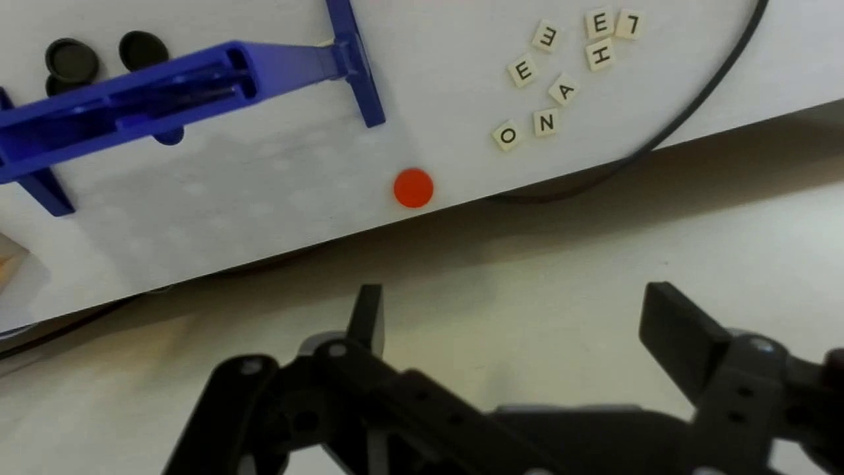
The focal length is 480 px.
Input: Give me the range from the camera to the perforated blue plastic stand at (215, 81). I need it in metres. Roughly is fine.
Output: I'd estimate 0.13 metres.
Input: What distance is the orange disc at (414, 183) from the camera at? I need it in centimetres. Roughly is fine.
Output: The camera is 39 centimetres from the orange disc at (414, 183).
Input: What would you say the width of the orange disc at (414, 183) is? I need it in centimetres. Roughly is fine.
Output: 3 centimetres wide.
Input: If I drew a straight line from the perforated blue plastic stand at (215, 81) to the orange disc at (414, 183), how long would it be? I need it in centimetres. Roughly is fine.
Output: Around 26 centimetres.
